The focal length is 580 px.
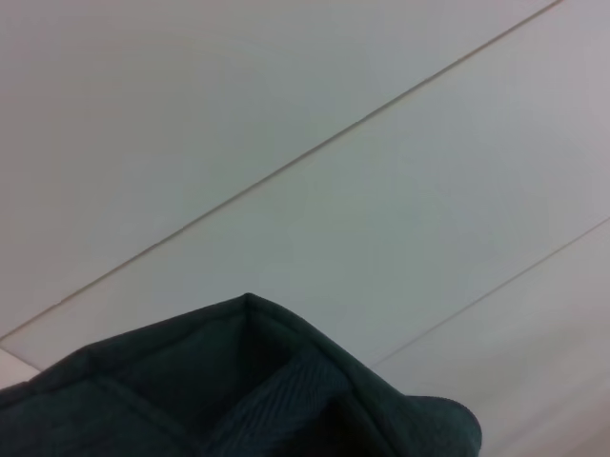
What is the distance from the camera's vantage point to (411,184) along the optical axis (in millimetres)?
524

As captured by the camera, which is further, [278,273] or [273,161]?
[278,273]

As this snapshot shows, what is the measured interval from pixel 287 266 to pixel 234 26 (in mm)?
231

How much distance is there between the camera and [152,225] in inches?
17.04

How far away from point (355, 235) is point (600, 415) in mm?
1101

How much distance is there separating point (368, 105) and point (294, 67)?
76 mm

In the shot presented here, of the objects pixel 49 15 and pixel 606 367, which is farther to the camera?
pixel 606 367

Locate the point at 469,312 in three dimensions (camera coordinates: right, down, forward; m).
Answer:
(0.214, 0.103, 0.731)

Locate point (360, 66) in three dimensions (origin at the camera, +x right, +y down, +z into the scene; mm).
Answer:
(45, -119, 420)

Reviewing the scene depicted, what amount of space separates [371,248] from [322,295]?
6.8cm

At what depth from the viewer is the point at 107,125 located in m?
0.368

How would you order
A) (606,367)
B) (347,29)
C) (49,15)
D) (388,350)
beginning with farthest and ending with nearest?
(606,367), (388,350), (347,29), (49,15)

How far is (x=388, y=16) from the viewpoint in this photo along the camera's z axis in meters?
0.403

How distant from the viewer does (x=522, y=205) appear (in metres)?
0.621

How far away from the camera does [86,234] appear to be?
41.5cm

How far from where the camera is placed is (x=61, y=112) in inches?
13.85

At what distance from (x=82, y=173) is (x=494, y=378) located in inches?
29.21

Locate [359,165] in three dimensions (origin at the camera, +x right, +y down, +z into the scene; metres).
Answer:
(0.051, -0.055, 0.482)

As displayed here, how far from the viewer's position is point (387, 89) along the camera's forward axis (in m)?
0.443

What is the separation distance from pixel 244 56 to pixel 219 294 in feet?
0.727

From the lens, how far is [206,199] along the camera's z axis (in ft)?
1.439

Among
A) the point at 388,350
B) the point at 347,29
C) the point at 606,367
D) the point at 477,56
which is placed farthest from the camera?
the point at 606,367

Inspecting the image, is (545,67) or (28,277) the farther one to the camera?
(545,67)
